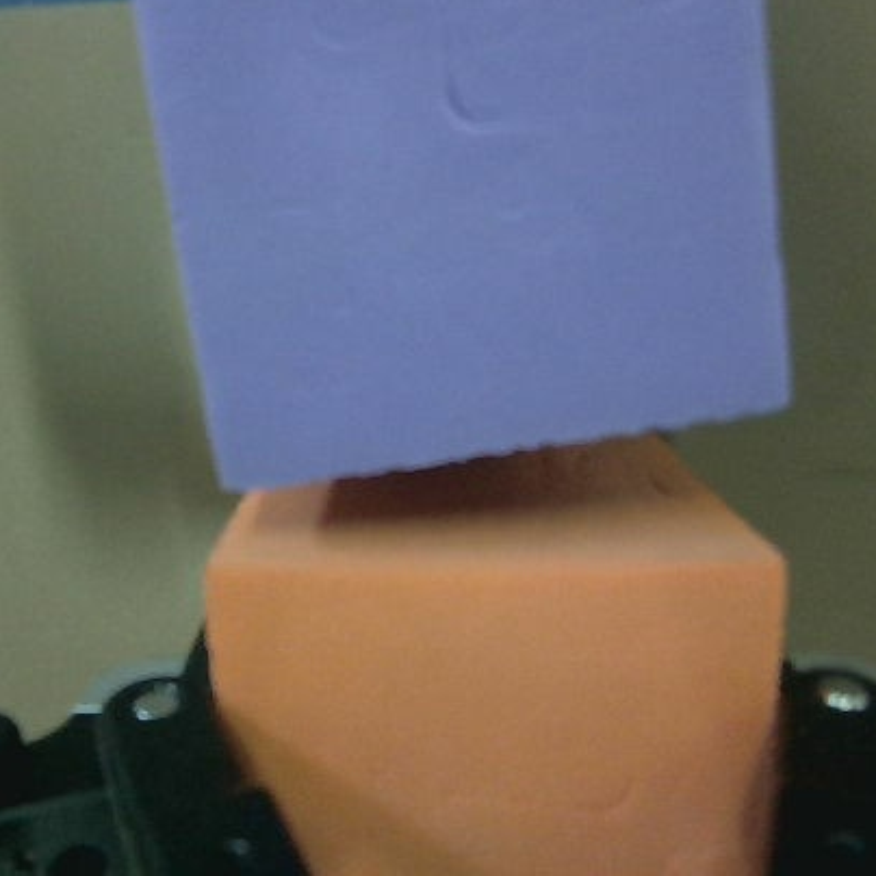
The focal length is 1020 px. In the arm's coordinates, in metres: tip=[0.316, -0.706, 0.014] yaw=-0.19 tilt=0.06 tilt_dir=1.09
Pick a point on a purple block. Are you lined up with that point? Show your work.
Purple block: pixel (458, 85)
Going straight down, the gripper lands at: (470, 598)
Error right in the image ≈ -0.004 m
Error up in the image ≈ 0.073 m
Image right, in the arm's axes = (cos(yaw), sin(yaw)) = (cos(-0.19), sin(-0.19)) = (0.982, -0.189)
Image up, in the arm's axes = (-sin(yaw), cos(yaw)) = (0.189, 0.982)
Move = error right · image right + error up · image up = -0.004 · (0.982, -0.189) + 0.073 · (0.189, 0.982) = (0.010, 0.072) m
Goal = tip + move = (0.316, -0.706) + (0.010, 0.072) = (0.326, -0.634) m
Distance to move = √(0.010² + 0.072²) = 0.073 m
Lined up (within 0.02 m)? 0.073 ≥ 0.02, so no
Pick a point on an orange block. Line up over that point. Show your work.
Orange block: pixel (501, 664)
Going straight down, the gripper lands at: (470, 598)
Error right in the image ≈ 0.000 m
Error up in the image ≈ 0.015 m (measured in the arm's xy plane; from this camera angle, the point appears below the landing spot)
Image right, in the arm's axes = (cos(yaw), sin(yaw)) = (cos(-0.19), sin(-0.19)) = (0.982, -0.189)
Image up, in the arm's axes = (-sin(yaw), cos(yaw)) = (0.189, 0.982)
Move = error right · image right + error up · image up = 0.000 · (0.982, -0.189) + 0.015 · (0.189, 0.982) = (0.003, 0.015) m
Goal = tip + move = (0.316, -0.706) + (0.003, 0.015) = (0.319, -0.691) m
Distance to move = √(0.003² + 0.015²) = 0.015 m
Lined up before the move (within 0.02 m)? 0.015 < 0.02, so yes
